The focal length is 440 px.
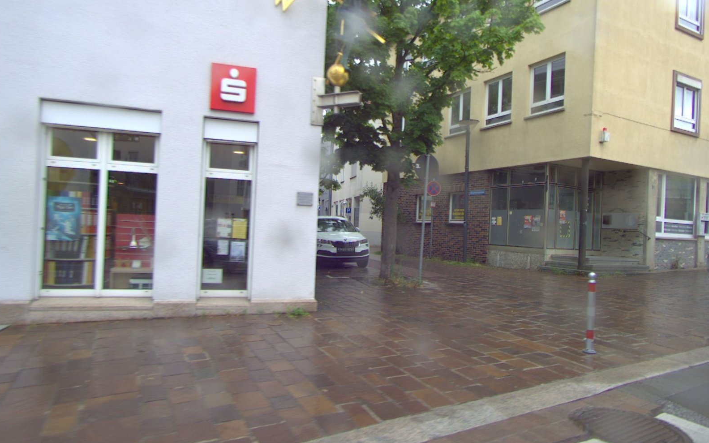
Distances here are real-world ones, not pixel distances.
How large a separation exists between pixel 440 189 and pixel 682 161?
8317mm

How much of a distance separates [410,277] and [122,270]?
595 centimetres

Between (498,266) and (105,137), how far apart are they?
11638 mm

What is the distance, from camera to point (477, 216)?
17.0m

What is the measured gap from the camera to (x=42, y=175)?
5.90 meters

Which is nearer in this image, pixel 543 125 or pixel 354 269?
pixel 354 269

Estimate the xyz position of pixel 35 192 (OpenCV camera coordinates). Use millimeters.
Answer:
(-4340, -375, 5791)

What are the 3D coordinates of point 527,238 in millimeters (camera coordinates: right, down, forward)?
(5826, 560, 15189)

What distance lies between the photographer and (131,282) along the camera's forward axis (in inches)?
259

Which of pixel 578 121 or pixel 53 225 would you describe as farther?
pixel 578 121

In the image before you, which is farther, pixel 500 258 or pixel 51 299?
pixel 500 258

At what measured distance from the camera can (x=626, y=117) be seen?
46.5 ft

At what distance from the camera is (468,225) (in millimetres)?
17405

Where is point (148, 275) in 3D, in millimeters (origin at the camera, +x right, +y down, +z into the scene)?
(-3314, 830, 6950)

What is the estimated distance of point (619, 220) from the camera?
15.5 meters

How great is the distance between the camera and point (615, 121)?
13916mm

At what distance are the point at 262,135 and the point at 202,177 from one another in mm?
1098

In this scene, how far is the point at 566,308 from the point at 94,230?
6.29m

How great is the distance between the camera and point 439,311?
1871 centimetres

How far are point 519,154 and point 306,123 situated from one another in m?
10.7

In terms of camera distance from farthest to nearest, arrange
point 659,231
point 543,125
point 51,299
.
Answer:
point 659,231, point 543,125, point 51,299

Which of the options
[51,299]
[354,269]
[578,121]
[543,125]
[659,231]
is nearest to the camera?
[51,299]

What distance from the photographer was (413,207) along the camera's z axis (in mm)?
20576
